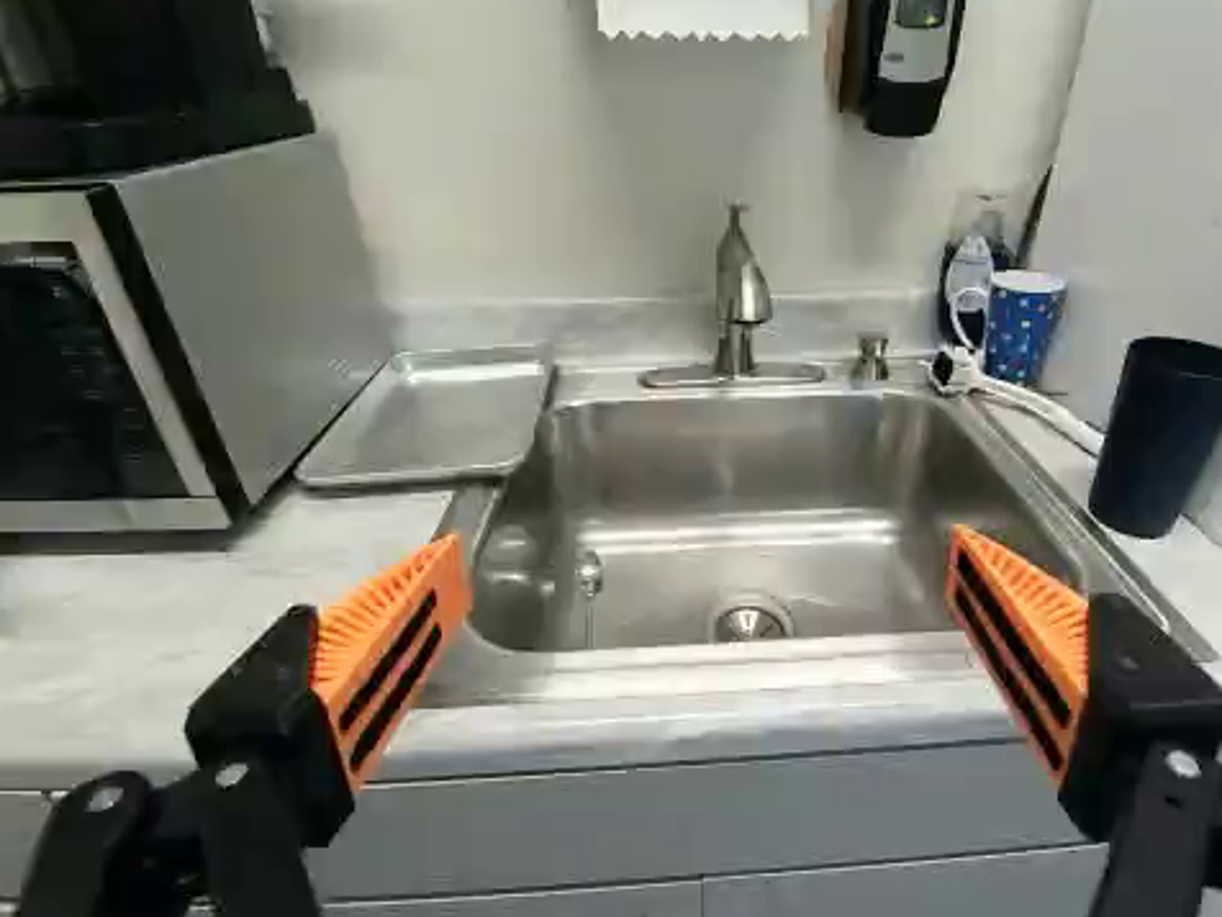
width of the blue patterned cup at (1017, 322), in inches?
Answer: Approx. 3.2 in.
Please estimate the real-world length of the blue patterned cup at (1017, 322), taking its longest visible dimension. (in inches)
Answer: Approx. 5.7 in.
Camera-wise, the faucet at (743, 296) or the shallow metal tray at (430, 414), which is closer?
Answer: The faucet.
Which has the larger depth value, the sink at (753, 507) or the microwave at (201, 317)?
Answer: The sink.
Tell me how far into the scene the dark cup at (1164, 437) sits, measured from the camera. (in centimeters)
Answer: Approx. 52.0 cm.
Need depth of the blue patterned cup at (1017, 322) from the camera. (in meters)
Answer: Approx. 0.770 m.
